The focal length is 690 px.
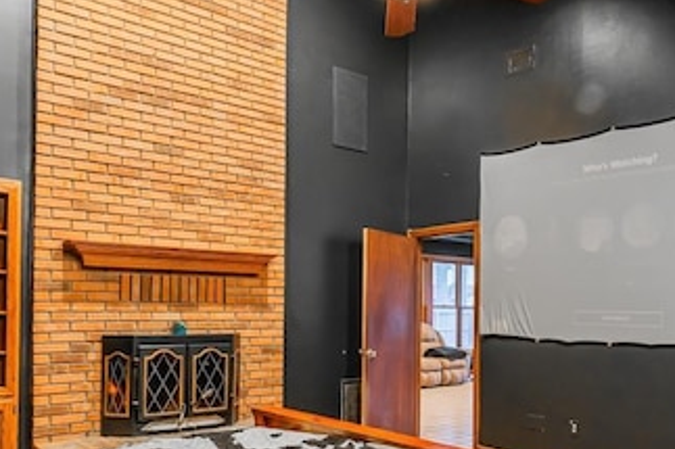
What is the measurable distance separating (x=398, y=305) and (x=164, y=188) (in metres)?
2.17

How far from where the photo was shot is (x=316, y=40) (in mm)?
6109

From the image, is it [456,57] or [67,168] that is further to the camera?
[456,57]

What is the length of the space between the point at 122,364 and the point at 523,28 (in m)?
3.93

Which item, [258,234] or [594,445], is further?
[258,234]

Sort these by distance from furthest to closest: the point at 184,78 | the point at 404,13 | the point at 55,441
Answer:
the point at 184,78 > the point at 55,441 > the point at 404,13

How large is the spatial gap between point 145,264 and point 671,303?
11.7 ft

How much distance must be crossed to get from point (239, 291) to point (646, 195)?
3061 mm

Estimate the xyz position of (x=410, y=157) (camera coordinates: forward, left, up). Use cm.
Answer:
(654, -70, 61)

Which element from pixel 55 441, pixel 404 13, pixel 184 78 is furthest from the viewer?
pixel 184 78

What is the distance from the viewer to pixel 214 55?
5496 mm

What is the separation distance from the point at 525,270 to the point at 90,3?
11.7 ft

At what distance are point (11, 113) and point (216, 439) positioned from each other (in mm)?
2824

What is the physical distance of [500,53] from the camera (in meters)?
5.76

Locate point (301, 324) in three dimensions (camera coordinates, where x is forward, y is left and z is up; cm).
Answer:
(576, 28, -84)

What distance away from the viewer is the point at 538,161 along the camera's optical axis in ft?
17.5

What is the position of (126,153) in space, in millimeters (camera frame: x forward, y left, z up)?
(5024, 1415, 458)

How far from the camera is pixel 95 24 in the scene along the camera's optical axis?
4964 mm

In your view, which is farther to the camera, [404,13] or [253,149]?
[253,149]

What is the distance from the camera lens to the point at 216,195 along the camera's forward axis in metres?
5.41

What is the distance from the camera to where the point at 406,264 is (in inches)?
243

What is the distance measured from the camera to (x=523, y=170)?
17.8ft

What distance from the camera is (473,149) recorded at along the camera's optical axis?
5911 millimetres
